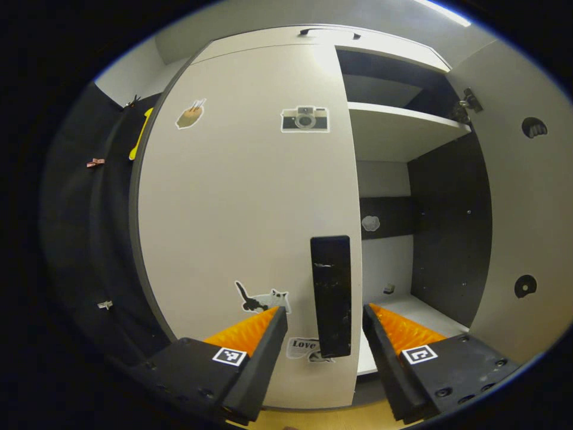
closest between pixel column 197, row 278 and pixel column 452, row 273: pixel column 197, row 278
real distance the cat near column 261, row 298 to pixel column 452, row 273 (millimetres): 380
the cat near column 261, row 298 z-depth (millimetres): 176
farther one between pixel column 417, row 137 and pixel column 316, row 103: pixel column 417, row 137
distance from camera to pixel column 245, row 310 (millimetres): 177
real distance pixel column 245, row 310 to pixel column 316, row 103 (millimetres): 262
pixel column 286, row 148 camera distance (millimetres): 175
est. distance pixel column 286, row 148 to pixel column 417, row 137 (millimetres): 272
